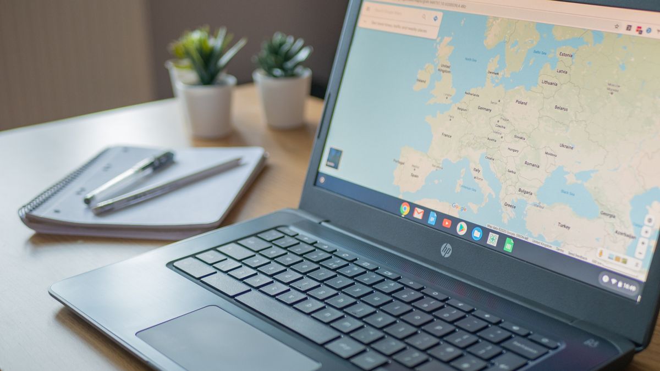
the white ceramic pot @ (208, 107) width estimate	5.6 centimeters.
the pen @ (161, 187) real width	0.9 centimeters.
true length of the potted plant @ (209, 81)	11.8 centimeters.
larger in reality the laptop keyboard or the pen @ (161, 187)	The laptop keyboard.
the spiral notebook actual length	21.4 centimeters.
